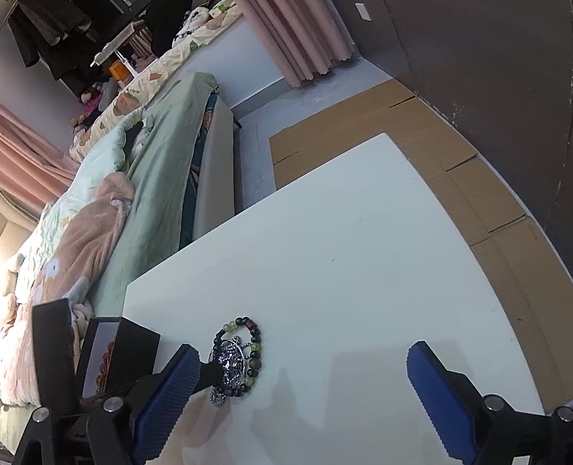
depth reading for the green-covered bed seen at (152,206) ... 610 mm.
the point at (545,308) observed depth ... 425 mm.
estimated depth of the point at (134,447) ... 54 mm.
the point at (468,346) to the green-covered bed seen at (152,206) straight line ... 640 mm.
